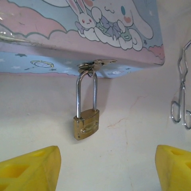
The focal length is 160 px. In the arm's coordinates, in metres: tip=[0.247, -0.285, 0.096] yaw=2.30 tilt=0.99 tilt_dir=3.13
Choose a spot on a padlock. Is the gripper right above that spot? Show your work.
Padlock: pixel (86, 124)
Spot straight below the gripper: (48, 145)
Offset right in the picture ≈ 0.030 m
Offset up in the picture ≈ 0.020 m
Picture right, in the arm's axes = (cos(yaw), sin(yaw)) = (cos(2.30), sin(2.30)) = (-0.666, 0.746)
Picture up, in the arm's axes = (-sin(yaw), cos(yaw)) = (-0.746, -0.666)
Move = offset right * picture right + offset up * picture up = 0.030 * (-0.666, 0.746) + 0.020 * (-0.746, -0.666) = (-0.035, 0.009) m
Target = tip + move = (0.247, -0.285) + (-0.035, 0.009) = (0.212, -0.276) m
Distance to move = sqrt((-0.035)^2 + 0.009^2) = 0.036 m
Lined up (within 0.02 m)? 0.036 >= 0.02, so no
